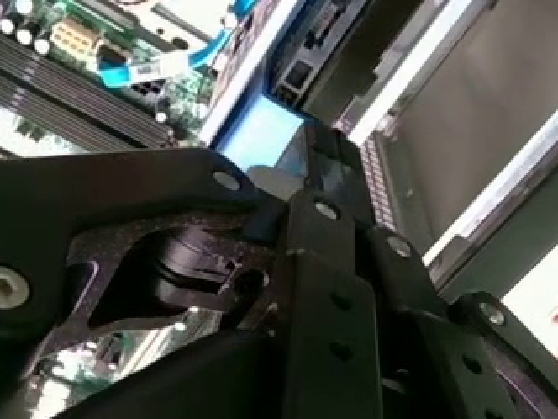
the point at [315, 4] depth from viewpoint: 18.7cm
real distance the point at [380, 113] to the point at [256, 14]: 6.7cm
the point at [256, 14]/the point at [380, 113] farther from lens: The point at [256, 14]
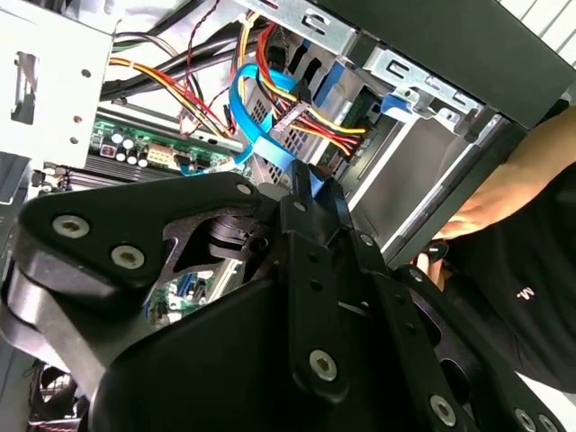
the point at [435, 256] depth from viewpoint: 51.6cm
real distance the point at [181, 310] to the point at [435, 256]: 36.6cm
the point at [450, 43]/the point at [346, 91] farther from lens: The point at [346, 91]
